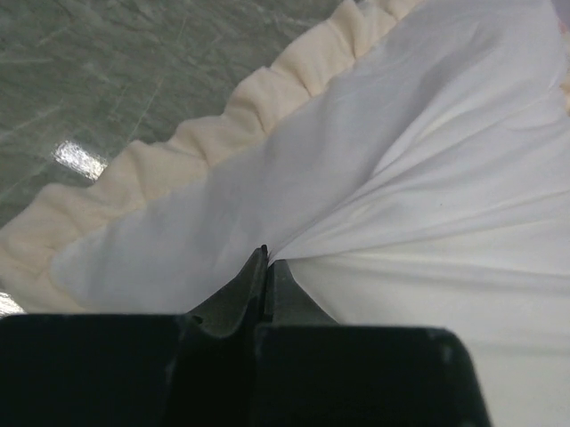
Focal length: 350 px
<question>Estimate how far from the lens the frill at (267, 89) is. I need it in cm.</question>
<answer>The depth is 25.2 cm.</answer>
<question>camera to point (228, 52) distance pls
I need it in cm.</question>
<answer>Approximately 35.7 cm.</answer>
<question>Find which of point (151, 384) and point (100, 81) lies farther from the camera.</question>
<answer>point (100, 81)</answer>
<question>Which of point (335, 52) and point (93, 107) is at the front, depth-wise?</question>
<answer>The nearer one is point (335, 52).</answer>
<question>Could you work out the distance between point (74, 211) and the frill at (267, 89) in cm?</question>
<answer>roughly 15.8 cm</answer>
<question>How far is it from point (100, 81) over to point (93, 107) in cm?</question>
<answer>Best guess: 2.5 cm.</answer>
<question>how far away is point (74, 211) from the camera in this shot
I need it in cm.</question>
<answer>Roughly 23.3 cm from the viewpoint.</answer>
